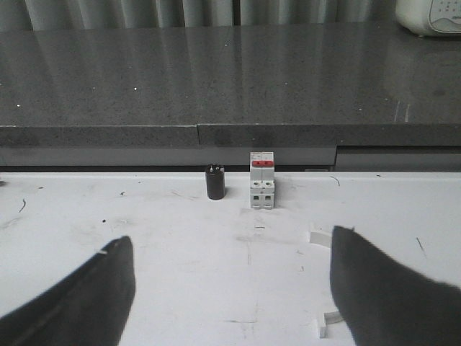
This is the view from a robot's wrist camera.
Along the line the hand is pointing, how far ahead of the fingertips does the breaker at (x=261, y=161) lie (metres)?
0.387m
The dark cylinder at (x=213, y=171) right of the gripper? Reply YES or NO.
NO
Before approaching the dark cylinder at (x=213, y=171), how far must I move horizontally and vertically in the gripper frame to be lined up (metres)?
0.028m to the left and 0.128m down
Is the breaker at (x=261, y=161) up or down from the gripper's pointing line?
down
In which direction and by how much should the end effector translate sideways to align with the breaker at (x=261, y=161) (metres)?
0.043m to the right
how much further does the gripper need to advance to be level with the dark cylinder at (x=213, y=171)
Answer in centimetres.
40.5cm
